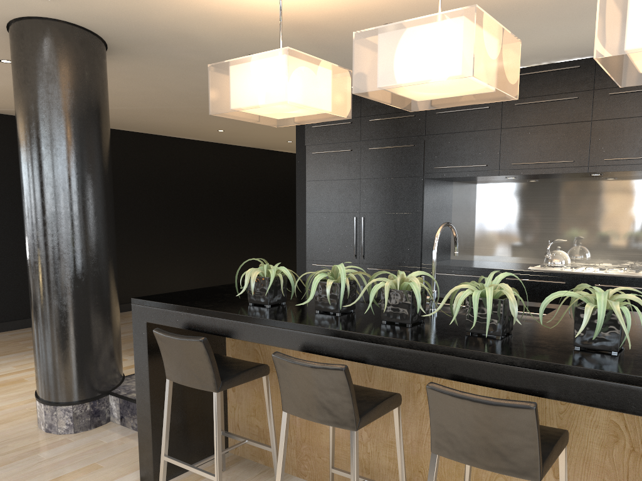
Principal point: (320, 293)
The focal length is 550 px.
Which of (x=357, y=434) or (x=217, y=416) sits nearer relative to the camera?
(x=357, y=434)

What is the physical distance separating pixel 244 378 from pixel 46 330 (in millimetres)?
1779

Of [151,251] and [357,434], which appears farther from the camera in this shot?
[151,251]

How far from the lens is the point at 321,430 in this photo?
3087 millimetres

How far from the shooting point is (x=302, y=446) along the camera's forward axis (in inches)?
125

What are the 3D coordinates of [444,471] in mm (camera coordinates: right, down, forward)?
(595, 855, 2658)

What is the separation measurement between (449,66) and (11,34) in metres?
2.98

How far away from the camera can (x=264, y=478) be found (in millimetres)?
3215

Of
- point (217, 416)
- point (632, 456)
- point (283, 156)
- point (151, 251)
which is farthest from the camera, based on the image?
point (283, 156)

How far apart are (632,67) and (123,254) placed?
7.54 meters

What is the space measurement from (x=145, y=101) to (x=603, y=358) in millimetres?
5687

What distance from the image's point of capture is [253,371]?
2836 mm

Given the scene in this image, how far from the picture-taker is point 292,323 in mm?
2358

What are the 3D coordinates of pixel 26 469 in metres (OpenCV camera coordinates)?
(-1.77, 1.06, 3.33)

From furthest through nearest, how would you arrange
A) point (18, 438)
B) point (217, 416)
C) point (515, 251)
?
point (515, 251) > point (18, 438) > point (217, 416)

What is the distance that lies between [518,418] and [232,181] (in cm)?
902

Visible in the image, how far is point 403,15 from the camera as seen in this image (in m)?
3.42

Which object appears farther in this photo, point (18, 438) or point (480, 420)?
point (18, 438)

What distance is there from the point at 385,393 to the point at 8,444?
8.94 feet

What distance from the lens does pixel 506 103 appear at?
186 inches

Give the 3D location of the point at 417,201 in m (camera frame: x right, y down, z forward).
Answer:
(0.93, -0.88, 5.33)

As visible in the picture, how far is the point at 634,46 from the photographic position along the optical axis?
176 cm

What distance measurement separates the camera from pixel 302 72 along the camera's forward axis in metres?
2.67
